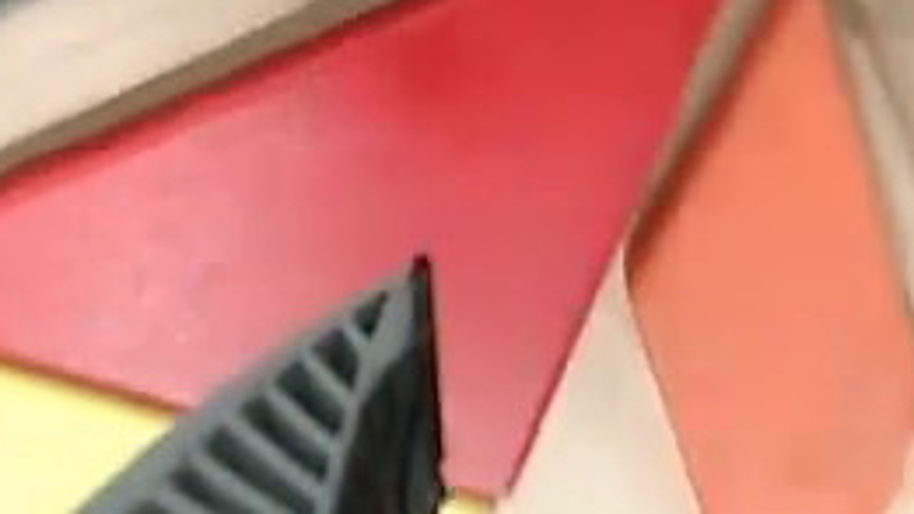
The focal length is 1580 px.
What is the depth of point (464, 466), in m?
0.153
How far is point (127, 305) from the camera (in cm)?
14.5
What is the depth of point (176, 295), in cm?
14.5
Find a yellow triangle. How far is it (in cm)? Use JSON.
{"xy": [12, 438], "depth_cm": 15.0}
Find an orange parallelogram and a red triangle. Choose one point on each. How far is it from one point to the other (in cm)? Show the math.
Orange parallelogram: at (772, 319), depth ≈ 15.2 cm
Red triangle: at (383, 173), depth ≈ 14.3 cm
Offset in the image plane ≈ 3.9 cm
Depth offset = 15.2 - 14.3 = 0.9 cm
Distance = sqrt(offset in the image plane^2 + depth offset^2) = sqrt(3.9^2 + 0.9^2) = 4.0 cm
